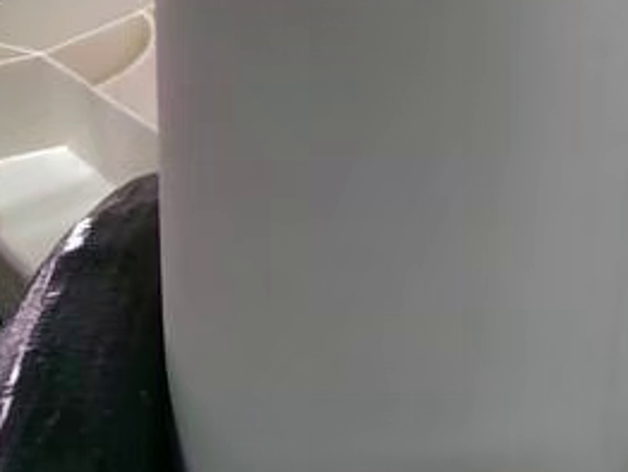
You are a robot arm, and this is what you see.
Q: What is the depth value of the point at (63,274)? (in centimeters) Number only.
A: 7.0
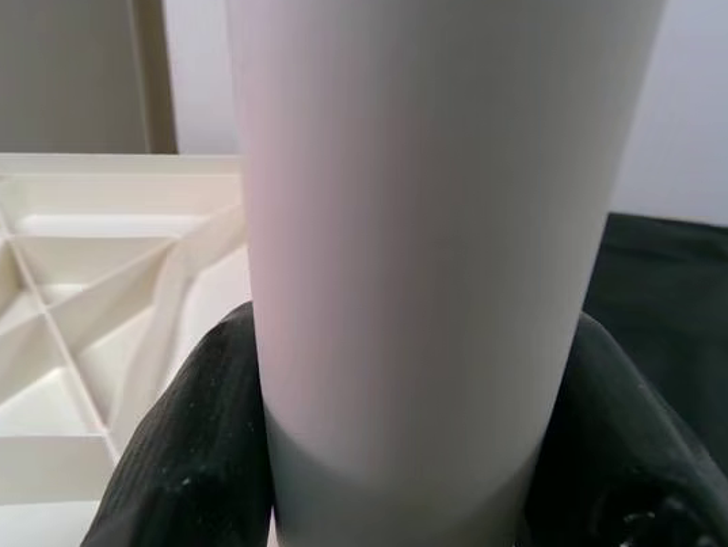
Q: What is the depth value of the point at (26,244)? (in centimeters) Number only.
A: 32.4
